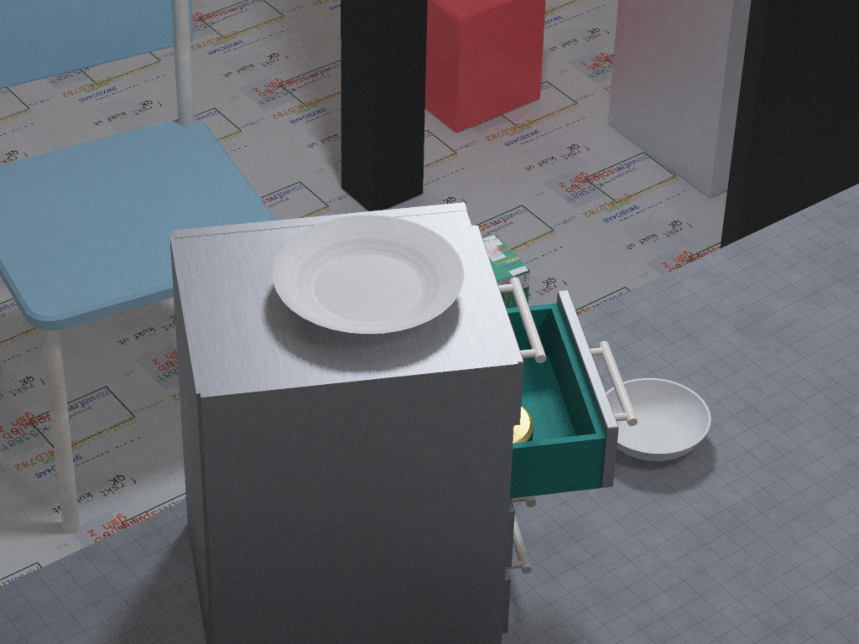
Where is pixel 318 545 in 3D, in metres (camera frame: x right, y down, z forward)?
(-0.112, 0.226, 2.385)

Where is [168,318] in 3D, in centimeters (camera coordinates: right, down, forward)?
(-47.6, -0.7, 430.2)

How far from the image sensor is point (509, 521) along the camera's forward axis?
2.442 meters

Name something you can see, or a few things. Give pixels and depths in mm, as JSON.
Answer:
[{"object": "plate", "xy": [368, 274], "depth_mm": 2375}]

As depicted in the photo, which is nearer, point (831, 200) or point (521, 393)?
point (521, 393)

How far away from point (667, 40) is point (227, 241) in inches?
89.34

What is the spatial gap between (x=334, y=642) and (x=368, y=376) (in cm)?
36.3

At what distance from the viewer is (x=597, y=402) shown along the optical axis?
2415mm

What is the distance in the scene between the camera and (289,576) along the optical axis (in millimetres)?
2405

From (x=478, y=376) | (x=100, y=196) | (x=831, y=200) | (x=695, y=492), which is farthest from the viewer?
(x=100, y=196)

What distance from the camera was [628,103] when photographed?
4.721 meters

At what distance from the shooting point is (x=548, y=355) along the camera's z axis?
2.596m

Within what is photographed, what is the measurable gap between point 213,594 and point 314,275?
13.44 inches

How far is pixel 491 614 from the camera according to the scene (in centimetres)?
249.7

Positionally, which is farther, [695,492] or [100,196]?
[100,196]

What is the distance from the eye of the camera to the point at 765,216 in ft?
13.366

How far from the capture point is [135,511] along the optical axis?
391.1 cm

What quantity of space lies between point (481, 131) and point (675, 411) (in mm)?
2013
